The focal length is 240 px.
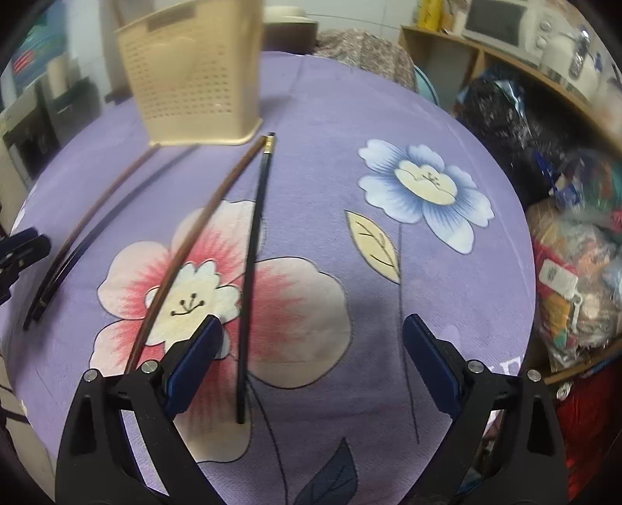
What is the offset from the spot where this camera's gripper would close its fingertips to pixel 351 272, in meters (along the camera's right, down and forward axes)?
(0.022, -0.023, 0.010)

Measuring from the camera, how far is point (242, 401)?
9.5 cm

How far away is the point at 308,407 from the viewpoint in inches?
3.77

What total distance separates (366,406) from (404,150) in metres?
0.232

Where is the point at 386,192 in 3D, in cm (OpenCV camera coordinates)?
(6.1, -4.7, 18.3)

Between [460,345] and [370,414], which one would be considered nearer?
[370,414]

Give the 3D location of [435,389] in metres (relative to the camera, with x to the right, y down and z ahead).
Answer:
(0.047, 0.053, 0.071)

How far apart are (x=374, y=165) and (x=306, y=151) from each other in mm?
63

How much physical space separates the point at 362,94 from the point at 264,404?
405 mm

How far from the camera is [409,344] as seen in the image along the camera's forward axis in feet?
0.341

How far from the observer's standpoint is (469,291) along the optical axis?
0.446ft

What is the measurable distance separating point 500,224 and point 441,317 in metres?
0.133

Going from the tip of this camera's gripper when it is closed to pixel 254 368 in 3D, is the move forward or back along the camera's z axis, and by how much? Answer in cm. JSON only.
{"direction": "back", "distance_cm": 2.4}

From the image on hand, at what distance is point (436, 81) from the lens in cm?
85.6

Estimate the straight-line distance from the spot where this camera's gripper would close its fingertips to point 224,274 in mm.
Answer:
57

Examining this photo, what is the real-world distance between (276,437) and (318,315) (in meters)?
0.069

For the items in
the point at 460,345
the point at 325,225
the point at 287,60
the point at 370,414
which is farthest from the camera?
the point at 287,60

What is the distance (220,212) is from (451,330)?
17.1cm

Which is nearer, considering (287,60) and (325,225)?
(325,225)

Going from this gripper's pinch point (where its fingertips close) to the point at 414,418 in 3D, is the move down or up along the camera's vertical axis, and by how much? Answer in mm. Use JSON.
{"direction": "down", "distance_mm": 49}

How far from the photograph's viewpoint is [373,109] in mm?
280

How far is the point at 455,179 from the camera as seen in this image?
0.205m

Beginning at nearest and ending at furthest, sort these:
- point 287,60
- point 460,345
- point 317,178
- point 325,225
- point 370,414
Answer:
point 370,414
point 460,345
point 325,225
point 317,178
point 287,60

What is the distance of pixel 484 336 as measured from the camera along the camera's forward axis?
11.7 cm

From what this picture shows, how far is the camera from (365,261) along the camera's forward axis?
14.5 cm

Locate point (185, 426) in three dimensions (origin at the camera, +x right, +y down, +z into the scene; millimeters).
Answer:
(-63, 87, 83)
